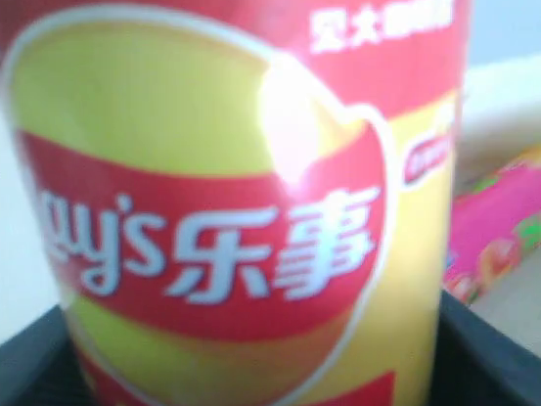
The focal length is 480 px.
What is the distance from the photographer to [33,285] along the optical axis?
34.3 cm

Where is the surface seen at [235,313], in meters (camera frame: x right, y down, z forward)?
(-0.005, 0.014, 0.063)

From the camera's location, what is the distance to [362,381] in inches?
2.85

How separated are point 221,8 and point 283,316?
0.039 meters

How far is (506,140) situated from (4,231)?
39.7 cm

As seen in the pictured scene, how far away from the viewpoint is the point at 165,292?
6.2cm

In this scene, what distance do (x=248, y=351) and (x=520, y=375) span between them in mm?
38

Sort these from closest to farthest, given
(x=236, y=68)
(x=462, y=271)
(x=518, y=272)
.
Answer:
(x=236, y=68) < (x=462, y=271) < (x=518, y=272)

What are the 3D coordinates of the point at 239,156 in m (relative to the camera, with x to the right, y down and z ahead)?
(-0.004, -0.005, 0.055)

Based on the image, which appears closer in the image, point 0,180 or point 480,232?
point 480,232

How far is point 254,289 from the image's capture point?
2.43 inches

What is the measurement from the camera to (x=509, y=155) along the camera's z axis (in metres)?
0.418

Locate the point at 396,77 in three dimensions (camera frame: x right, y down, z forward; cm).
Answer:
(1.5, -1.5, 5.8)

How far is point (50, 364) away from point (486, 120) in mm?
369

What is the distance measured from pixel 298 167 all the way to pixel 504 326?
362 mm

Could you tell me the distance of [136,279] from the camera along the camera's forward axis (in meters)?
0.063

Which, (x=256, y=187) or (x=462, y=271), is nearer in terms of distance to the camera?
(x=256, y=187)

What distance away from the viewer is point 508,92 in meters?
0.350

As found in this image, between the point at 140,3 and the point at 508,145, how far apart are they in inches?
16.39

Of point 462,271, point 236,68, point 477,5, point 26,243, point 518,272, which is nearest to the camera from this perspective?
point 236,68

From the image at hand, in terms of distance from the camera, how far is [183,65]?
51 mm

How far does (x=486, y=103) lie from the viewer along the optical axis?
0.353 metres

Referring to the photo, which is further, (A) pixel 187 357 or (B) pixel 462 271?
(B) pixel 462 271
